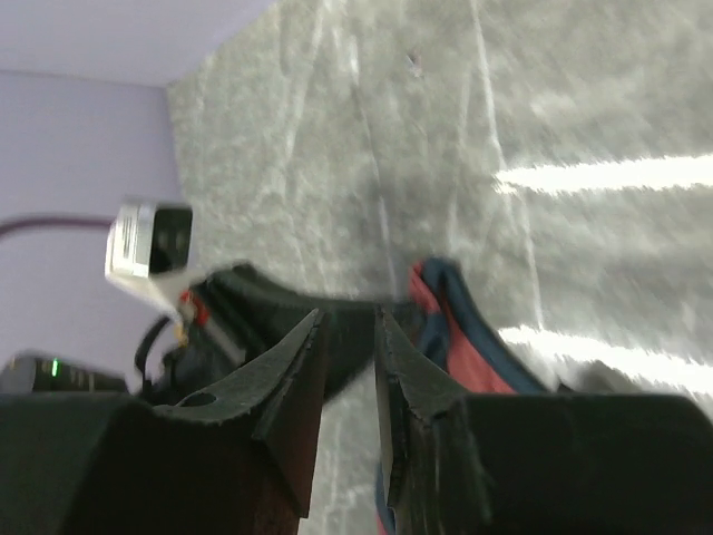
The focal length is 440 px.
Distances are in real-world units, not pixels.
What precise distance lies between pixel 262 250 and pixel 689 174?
0.381 m

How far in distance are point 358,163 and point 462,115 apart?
0.097 meters

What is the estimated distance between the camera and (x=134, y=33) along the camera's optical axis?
0.445 metres

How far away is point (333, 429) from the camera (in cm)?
40.9

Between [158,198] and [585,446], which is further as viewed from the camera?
[158,198]

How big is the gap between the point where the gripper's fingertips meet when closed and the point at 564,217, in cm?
11.8

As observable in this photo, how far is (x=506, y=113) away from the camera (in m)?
0.216

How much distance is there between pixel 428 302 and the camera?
26.5 centimetres

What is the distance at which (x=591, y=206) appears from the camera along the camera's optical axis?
0.191 m

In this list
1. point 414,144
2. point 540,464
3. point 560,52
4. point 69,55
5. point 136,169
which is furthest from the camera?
point 136,169

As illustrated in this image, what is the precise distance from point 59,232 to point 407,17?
0.586 m

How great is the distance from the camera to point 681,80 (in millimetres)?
158

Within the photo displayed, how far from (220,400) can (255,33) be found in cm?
40.7

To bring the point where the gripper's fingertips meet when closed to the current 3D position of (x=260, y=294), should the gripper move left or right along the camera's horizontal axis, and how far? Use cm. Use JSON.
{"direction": "left", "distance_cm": 5.4}

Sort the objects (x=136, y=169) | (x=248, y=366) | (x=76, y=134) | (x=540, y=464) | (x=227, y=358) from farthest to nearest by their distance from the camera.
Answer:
(x=136, y=169) → (x=76, y=134) → (x=227, y=358) → (x=248, y=366) → (x=540, y=464)

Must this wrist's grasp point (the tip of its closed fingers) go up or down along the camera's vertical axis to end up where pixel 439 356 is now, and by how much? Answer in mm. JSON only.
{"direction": "down", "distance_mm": 35}

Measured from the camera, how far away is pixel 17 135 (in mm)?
573

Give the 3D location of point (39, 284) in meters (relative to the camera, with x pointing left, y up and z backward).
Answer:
(0.453, -0.027, -0.601)

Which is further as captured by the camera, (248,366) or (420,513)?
(248,366)

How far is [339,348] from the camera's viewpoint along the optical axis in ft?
0.821

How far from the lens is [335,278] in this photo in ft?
1.186

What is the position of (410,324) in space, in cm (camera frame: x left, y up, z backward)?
(-2.6, -3.4, -25.4)

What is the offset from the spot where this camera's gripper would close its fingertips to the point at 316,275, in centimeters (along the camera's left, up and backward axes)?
(3.7, 0.9, -23.5)

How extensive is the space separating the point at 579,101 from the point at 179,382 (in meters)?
0.252

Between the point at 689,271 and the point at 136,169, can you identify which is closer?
the point at 689,271

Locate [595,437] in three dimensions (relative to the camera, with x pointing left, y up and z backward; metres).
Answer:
(-0.017, -0.012, -0.031)

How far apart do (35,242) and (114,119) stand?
0.206m
